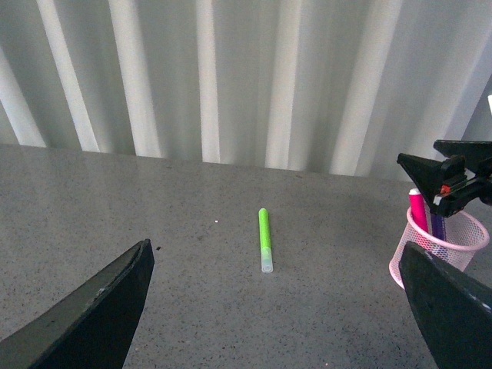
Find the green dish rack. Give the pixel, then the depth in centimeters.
no green dish rack in this image

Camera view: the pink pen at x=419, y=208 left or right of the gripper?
right

